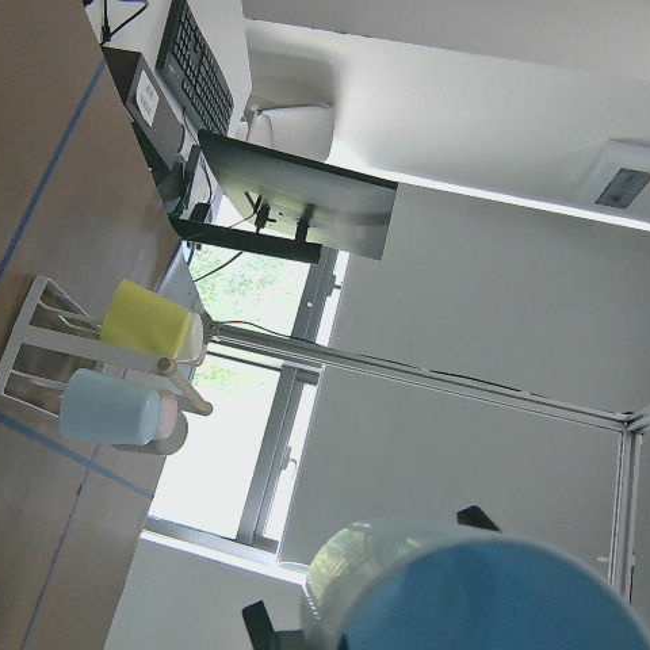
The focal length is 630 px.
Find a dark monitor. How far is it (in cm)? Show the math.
Pixel: (332, 206)
Edges: (216, 176), (387, 223)
Apparent size = √((387 - 216)² + (223 - 176)²) = 177 px
Physical size ≈ 31.1 cm
Distance from the camera = focal length × physical size / apparent size = 630 × 31.1 / 177 = 110.7 cm
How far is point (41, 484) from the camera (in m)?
0.799
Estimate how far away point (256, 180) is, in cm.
106.0
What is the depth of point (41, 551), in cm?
84.3
